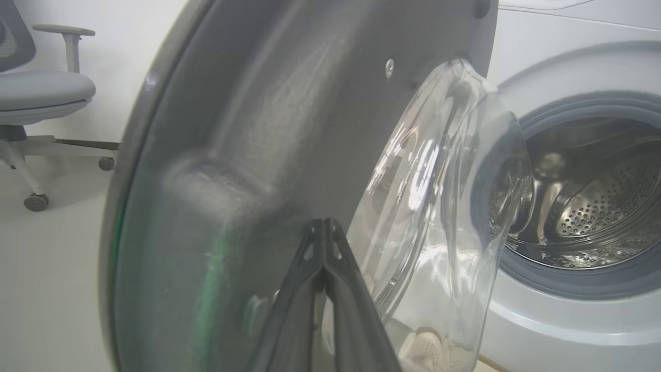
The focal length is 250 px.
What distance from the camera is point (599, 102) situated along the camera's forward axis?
315mm

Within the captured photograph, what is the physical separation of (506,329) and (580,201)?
367mm

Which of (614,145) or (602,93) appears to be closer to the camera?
(602,93)

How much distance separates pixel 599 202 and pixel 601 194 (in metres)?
0.02

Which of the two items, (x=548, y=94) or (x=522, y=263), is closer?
(x=548, y=94)

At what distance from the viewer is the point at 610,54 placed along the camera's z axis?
0.982 feet

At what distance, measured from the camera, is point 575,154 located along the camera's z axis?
0.56m

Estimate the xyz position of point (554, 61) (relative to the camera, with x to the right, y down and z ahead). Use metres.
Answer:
(0.305, -0.165, 0.332)

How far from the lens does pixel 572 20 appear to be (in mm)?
311

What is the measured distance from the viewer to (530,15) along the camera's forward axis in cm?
33.5

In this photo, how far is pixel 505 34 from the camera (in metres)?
0.35

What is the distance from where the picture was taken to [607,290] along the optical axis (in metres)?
0.37

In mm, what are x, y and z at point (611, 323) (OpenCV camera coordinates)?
(442, 222, 374)

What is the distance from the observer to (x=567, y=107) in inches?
13.18

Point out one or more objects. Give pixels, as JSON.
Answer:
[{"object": "office chair", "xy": [36, 92]}]

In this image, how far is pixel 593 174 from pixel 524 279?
0.34m

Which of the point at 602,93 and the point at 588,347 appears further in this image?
the point at 588,347

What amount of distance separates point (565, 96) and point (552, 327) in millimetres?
382
